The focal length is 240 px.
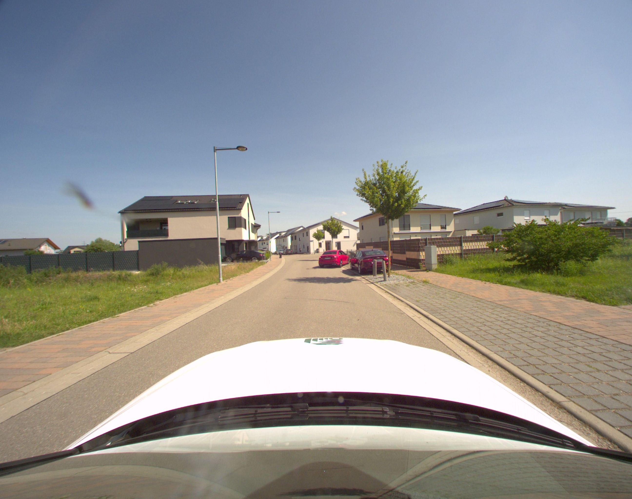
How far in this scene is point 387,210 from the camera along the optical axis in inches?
424

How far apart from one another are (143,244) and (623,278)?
33.3m

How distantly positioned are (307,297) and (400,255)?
11305mm

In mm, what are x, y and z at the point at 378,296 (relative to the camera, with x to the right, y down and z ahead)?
(1861, 1511, 7548)

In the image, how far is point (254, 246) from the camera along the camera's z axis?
32.3 meters

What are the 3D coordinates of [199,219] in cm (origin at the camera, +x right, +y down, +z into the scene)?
(-1439, -340, 2807)

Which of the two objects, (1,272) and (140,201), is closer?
(1,272)

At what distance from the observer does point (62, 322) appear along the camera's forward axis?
4.99 metres

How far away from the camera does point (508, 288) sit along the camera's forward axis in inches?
280

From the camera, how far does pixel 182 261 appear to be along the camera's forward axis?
25430 millimetres

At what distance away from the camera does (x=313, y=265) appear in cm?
2206

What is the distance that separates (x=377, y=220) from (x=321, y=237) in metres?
17.3

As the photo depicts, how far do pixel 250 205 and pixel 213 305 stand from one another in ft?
99.8

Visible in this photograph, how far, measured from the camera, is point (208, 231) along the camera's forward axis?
28.2 meters

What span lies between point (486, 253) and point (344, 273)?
8.56 metres

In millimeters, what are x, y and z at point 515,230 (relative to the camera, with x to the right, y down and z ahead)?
(8675, -772, 10509)

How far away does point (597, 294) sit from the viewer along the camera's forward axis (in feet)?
17.7

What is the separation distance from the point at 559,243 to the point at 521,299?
224 inches

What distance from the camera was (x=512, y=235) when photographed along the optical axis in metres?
10.8

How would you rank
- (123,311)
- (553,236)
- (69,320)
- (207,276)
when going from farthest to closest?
(207,276), (553,236), (123,311), (69,320)

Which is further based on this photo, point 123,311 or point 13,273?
point 13,273

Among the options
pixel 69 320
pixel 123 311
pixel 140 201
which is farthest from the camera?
pixel 140 201

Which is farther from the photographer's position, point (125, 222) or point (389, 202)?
point (125, 222)
